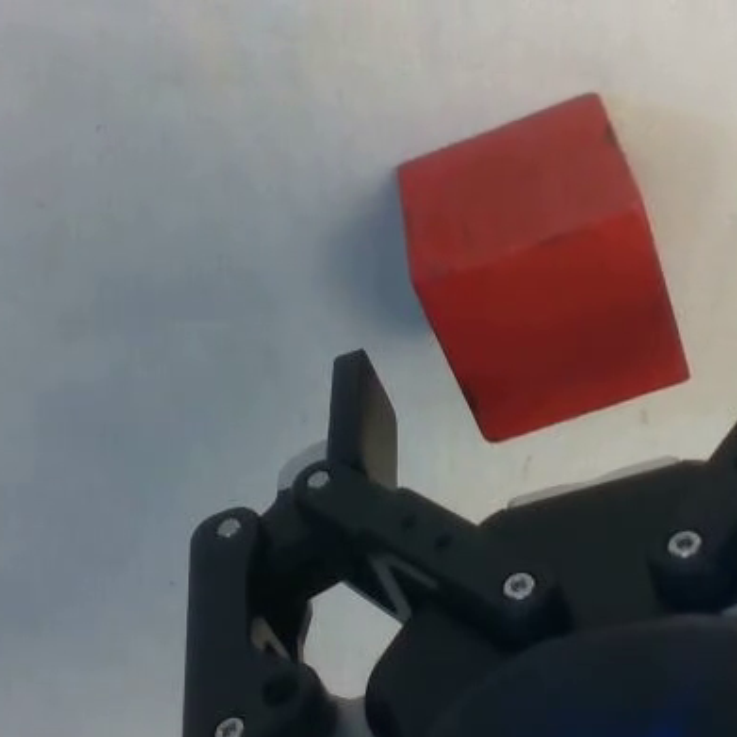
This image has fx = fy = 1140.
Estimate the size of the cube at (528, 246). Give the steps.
Actual size ≈ 6.8 cm
Edges: (490, 130), (584, 413)
Apparent size = sqrt((584 - 490)^2 + (413 - 130)^2) = 298 px
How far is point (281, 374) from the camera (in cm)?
30.8
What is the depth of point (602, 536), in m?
0.149
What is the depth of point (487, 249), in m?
0.233
